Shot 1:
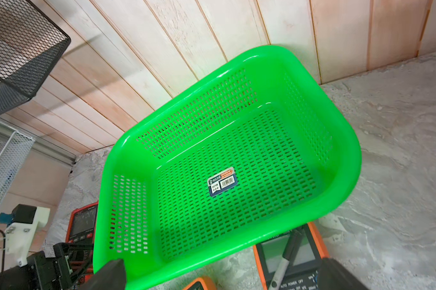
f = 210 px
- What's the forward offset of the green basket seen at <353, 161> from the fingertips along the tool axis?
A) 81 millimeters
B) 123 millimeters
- B) 123 millimeters
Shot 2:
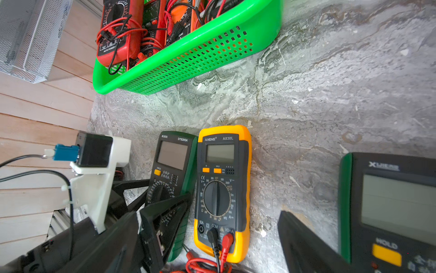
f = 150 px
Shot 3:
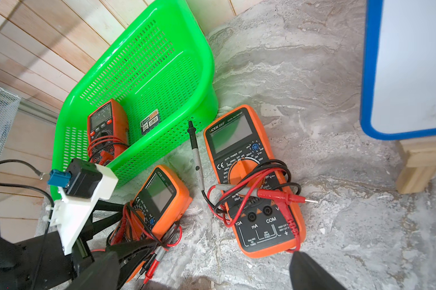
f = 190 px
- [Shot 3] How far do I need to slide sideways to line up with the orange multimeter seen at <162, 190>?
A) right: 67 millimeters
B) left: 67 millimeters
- B) left: 67 millimeters
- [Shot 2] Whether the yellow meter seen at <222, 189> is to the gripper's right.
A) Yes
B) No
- A) Yes
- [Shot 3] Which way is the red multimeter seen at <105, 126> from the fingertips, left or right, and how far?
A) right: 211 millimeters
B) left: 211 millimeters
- B) left: 211 millimeters
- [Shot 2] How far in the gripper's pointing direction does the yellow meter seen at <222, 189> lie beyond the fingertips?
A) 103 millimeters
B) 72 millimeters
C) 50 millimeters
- B) 72 millimeters
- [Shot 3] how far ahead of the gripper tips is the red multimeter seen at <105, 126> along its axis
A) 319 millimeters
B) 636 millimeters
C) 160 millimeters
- A) 319 millimeters
